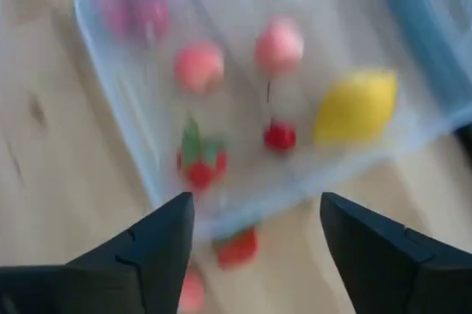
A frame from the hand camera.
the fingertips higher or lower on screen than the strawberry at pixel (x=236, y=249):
higher
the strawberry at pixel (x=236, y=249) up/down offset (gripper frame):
61 mm down
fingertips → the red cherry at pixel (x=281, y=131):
94 mm
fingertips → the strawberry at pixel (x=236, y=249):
80 mm
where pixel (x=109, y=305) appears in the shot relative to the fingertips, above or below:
below
